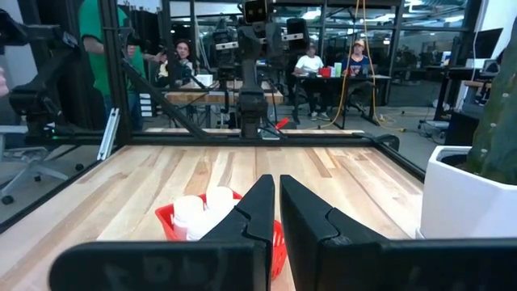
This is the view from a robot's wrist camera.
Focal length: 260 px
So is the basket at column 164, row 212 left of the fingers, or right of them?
left

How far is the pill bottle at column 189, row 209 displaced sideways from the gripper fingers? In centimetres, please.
8.9cm left

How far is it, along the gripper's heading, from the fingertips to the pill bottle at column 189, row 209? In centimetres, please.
about 16.9cm

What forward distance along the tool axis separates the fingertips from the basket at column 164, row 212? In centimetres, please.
about 18.9cm

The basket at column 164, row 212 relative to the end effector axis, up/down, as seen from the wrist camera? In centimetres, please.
14.4cm down

